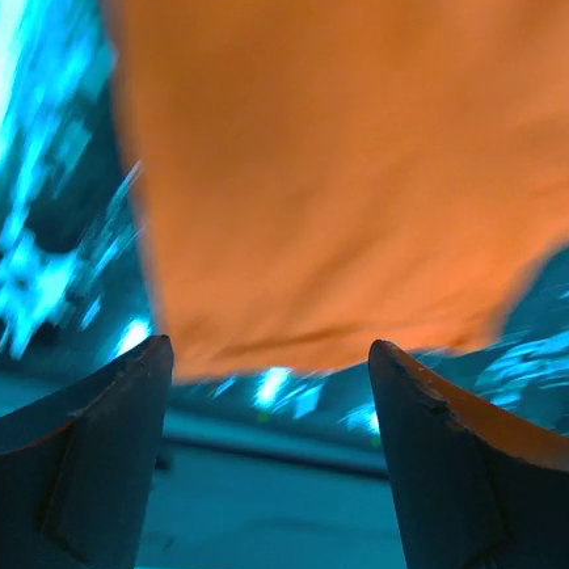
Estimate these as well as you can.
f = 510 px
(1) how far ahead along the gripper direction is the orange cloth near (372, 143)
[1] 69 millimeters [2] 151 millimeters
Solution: 1
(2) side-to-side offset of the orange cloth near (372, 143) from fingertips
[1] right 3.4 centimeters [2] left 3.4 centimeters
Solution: 1
